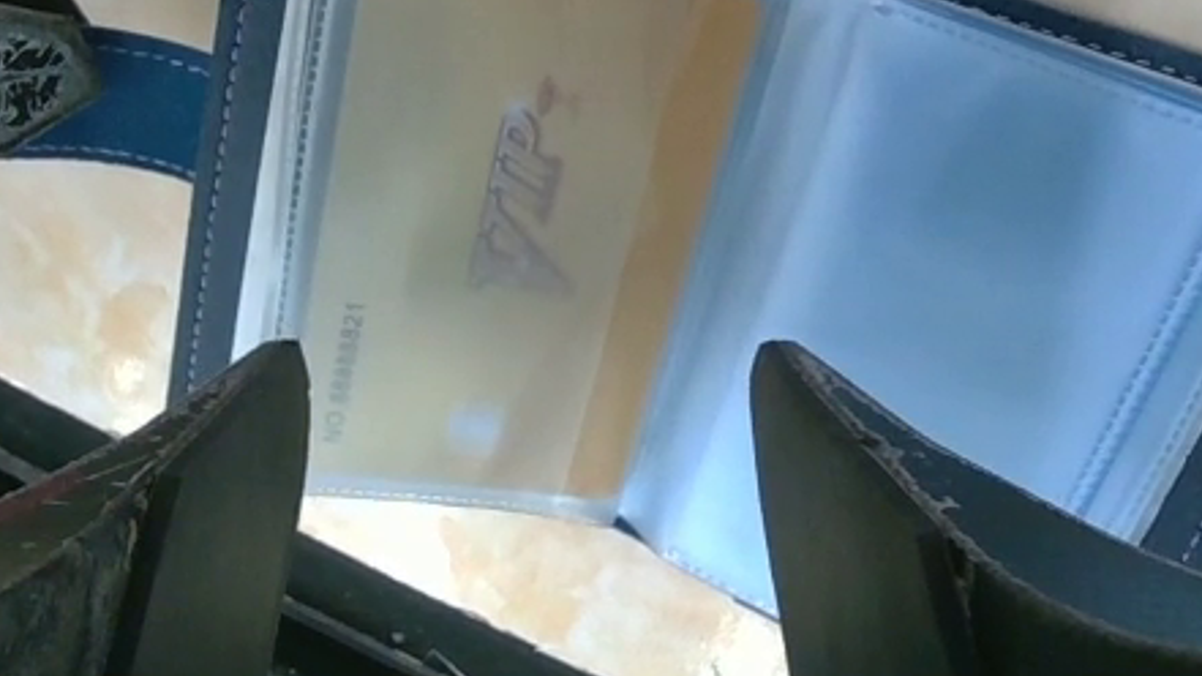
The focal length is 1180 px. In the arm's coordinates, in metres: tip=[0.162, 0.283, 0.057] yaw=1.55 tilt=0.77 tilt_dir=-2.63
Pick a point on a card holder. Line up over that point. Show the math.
Card holder: at (620, 137)
Where the gripper would land: (625, 295)
Gap right in the picture ~ -0.001 m
Gap up in the picture ~ 0.025 m
Picture right, in the arm's axes = (cos(yaw), sin(yaw)) = (cos(1.55), sin(1.55)) = (0.021, 1.000)
Picture up, in the arm's axes = (-sin(yaw), cos(yaw)) = (-1.000, 0.021)
Move = gap right * picture right + gap up * picture up = -0.001 * (0.021, 1.000) + 0.025 * (-1.000, 0.021) = (-0.025, 0.000) m
Goal = tip + move = (0.162, 0.283) + (-0.025, 0.000) = (0.137, 0.283) m
Distance to move = sqrt((-0.025)**2 + 0.000**2) = 0.025 m
Lined up before the move (within 0.02 m)? 0.025 >= 0.02, so no
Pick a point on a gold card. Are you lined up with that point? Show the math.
Gold card: at (546, 69)
Where the gripper would land: (625, 295)
Gap right in the picture ~ -0.009 m
Gap up in the picture ~ 0.035 m
Picture right, in the arm's axes = (cos(yaw), sin(yaw)) = (cos(1.55), sin(1.55)) = (0.021, 1.000)
Picture up, in the arm's axes = (-sin(yaw), cos(yaw)) = (-1.000, 0.021)
Move = gap right * picture right + gap up * picture up = -0.009 * (0.021, 1.000) + 0.035 * (-1.000, 0.021) = (-0.035, -0.008) m
Goal = tip + move = (0.162, 0.283) + (-0.035, -0.008) = (0.127, 0.275) m
Distance to move = sqrt((-0.035)**2 + (-0.008)**2) = 0.036 m
Lined up (within 0.02 m)? 0.036 >= 0.02, so no
